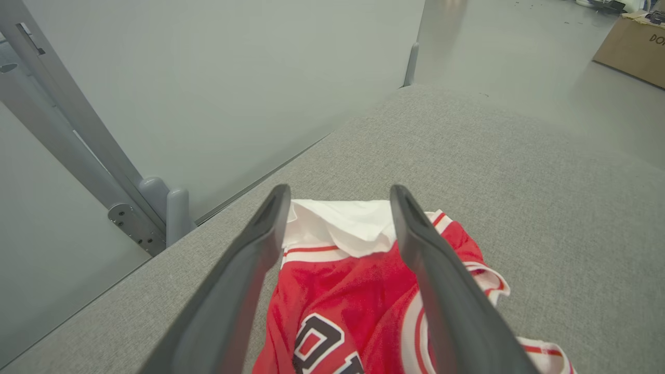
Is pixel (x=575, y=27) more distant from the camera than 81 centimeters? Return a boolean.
true
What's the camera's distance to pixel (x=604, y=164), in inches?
12.3 inches
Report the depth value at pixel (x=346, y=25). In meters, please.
0.635 meters
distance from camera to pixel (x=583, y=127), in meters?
1.011 meters
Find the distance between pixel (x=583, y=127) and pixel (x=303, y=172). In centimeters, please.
131.2 centimeters
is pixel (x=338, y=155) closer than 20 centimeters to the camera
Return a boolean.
false
